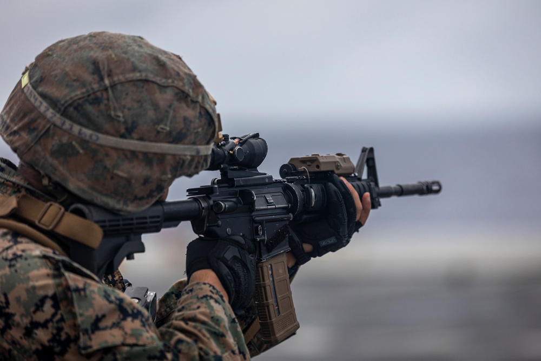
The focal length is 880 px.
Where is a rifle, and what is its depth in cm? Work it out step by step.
Position in the image: (244, 216)
Endpoints: (71, 249), (436, 181)
Size in the image = √((436 − 71)² + (249 − 181)²) = 371 px
True size ≈ 51.8 cm
Distance from the camera = focal length × true size / size in the image = 880 × 51.8 / 371 = 122.9 cm
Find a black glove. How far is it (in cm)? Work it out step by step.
Position in the image: (329, 227)
Endpoints: (297, 262), (350, 192)
Size in the image = √((350 − 297)² + (262 − 192)²) = 88 px
True size ≈ 14.1 cm
Distance from the camera = focal length × true size / size in the image = 880 × 14.1 / 88 = 141.0 cm
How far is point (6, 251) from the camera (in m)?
0.893
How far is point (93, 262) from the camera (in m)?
0.954
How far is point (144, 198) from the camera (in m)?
0.975
